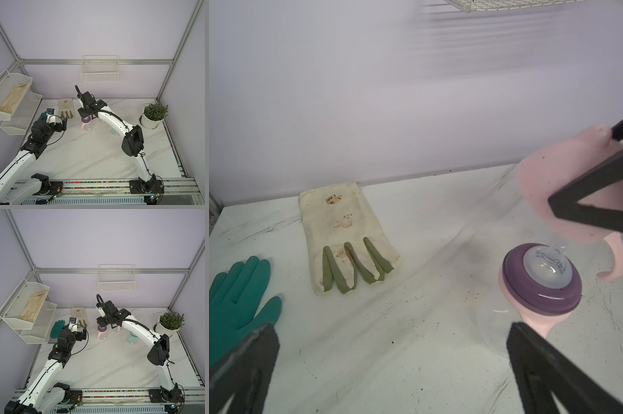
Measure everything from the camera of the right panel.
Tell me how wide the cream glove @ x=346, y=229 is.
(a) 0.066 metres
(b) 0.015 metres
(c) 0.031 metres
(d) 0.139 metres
(d)
